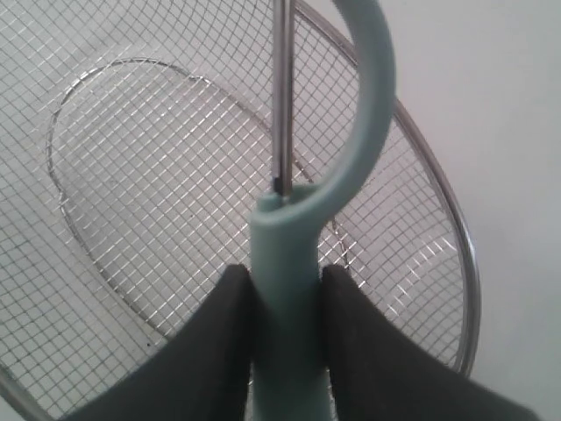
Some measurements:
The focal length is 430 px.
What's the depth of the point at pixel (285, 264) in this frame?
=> 0.101 meters
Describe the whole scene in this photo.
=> A close-up shows dark gripper fingers around a pale green handle, which has a curved loop and a metal rod running from it. Behind it is a round basket or strainer made of fine metal mesh with a thick metal rim. Everything is set against a plain, light grey surface.
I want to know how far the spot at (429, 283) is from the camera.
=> 0.253 meters
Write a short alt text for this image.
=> Gripper at a green handle over metal mesh
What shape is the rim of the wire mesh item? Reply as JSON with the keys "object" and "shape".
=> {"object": "rim of the wire mesh item", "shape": "round"}
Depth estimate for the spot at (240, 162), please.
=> 0.260 meters
